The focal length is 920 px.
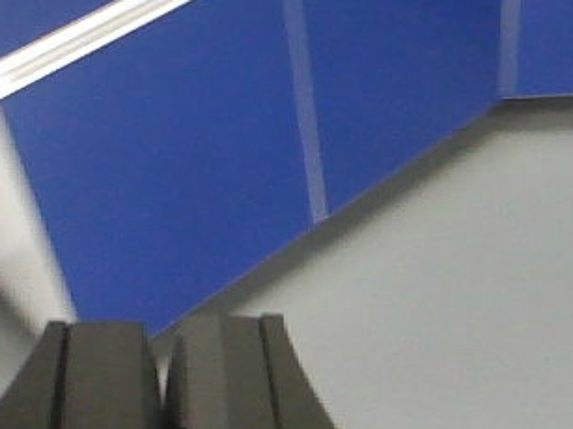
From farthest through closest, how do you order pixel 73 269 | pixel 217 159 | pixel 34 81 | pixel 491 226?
pixel 491 226 → pixel 217 159 → pixel 73 269 → pixel 34 81

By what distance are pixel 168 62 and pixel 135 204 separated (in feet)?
0.542

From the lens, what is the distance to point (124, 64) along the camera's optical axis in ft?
2.977

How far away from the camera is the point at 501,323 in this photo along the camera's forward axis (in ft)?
3.947

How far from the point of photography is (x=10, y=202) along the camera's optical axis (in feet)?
3.045

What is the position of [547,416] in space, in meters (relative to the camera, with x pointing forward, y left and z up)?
(1.105, -0.288, -0.224)

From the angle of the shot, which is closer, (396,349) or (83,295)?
(83,295)

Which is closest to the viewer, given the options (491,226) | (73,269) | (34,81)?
(34,81)

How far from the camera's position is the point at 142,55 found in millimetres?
917

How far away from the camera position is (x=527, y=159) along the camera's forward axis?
1422 mm

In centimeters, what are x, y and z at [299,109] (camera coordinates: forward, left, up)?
(112.4, -1.7, 12.8)

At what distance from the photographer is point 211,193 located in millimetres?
1084

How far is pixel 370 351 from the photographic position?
119.3 centimetres

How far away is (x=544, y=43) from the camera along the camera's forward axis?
4.473 ft

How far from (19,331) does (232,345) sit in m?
1.176

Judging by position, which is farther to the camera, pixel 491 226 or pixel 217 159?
pixel 491 226

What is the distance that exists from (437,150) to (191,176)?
540mm

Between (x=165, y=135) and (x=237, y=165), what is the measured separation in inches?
5.13

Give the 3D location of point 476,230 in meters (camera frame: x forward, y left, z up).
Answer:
(1.326, -0.260, -0.020)

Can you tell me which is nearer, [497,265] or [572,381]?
[572,381]

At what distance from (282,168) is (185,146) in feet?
0.566

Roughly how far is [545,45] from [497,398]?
527 mm

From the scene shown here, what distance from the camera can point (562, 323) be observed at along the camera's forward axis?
119.3 centimetres
